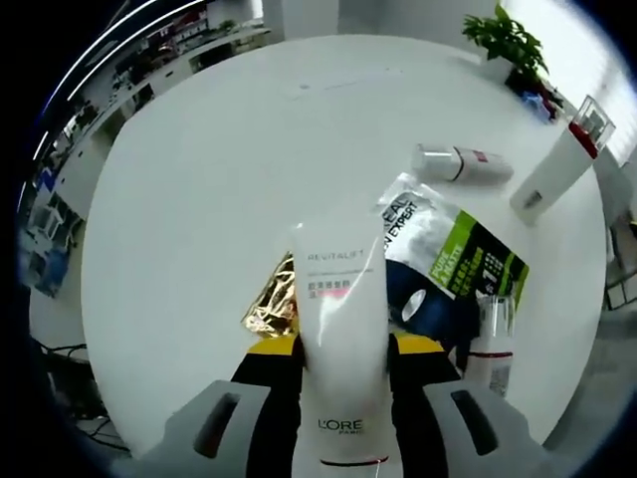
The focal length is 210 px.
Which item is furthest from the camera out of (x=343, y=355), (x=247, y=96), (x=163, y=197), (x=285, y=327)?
(x=247, y=96)

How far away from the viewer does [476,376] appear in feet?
0.30

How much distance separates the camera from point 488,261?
0.15 m

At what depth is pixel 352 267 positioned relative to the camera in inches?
4.05

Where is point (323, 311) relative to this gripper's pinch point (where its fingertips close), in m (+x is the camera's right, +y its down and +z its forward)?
(-0.005, -0.018, -0.025)

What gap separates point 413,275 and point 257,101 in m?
0.32

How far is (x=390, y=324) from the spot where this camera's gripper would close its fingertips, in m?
0.04

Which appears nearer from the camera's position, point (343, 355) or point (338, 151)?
point (343, 355)

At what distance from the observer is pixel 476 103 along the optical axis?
29.5 centimetres

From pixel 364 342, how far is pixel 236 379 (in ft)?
0.21

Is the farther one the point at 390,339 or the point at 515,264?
the point at 515,264

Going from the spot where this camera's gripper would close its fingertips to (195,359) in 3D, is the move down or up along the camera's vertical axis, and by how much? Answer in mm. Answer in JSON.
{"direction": "down", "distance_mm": 35}

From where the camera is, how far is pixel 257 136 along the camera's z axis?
8.19 inches

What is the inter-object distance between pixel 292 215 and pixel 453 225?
134 millimetres

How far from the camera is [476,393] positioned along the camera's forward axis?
4.7cm

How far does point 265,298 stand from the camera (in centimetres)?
13.5

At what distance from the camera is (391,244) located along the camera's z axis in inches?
5.93

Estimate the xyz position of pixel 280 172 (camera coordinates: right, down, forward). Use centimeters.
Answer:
(-5.5, -6.7, 18.3)

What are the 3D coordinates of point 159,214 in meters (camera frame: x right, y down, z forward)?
(-0.194, -0.033, 0.164)

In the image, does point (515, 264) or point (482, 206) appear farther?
point (482, 206)

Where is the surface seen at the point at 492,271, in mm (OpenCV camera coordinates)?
(128, 22, 143)

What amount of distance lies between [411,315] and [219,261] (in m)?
0.15

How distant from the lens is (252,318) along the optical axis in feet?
0.42

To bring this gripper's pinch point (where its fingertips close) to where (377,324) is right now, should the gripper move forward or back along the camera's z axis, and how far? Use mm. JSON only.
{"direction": "back", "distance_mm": 26}

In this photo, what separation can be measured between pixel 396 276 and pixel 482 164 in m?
0.14

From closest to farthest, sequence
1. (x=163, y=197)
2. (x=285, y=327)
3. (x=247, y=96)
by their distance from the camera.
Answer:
(x=285, y=327) < (x=163, y=197) < (x=247, y=96)

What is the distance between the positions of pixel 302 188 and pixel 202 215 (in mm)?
97
